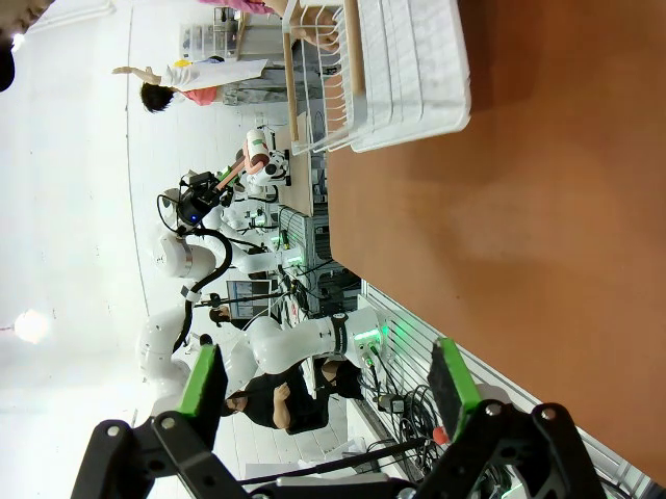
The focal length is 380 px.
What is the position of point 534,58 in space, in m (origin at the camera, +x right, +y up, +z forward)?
(0.251, 0.249, 0.379)

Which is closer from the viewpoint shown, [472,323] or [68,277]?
[472,323]

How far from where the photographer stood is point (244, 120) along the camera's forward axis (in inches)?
129.45

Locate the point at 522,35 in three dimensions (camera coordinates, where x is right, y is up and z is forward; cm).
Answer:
(24.5, 28.7, 38.6)

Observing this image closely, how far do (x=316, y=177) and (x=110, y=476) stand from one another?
205.5 centimetres

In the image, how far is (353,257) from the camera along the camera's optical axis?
3.938 ft

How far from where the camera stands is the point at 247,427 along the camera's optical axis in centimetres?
267.8

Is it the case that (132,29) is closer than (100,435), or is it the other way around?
(100,435)

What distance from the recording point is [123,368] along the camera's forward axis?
10.602ft

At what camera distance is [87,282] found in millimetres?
3090

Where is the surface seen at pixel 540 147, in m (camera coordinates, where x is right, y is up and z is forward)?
(0.257, 0.137, 0.407)

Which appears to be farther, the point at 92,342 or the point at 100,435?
the point at 92,342

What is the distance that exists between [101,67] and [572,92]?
12.595ft

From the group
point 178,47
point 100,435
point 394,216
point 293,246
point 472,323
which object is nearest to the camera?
point 100,435

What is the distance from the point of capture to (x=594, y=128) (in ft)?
1.046

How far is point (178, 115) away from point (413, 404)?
320.1 cm

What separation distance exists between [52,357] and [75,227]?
1415mm

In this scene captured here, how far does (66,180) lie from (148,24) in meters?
1.692

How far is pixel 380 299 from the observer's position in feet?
3.500

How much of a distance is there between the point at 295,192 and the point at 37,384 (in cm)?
337.0

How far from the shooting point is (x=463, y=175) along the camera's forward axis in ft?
1.937

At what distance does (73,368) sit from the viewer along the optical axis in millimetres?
3133

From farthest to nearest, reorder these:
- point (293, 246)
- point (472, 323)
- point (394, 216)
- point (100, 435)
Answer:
point (293, 246) > point (394, 216) > point (472, 323) > point (100, 435)
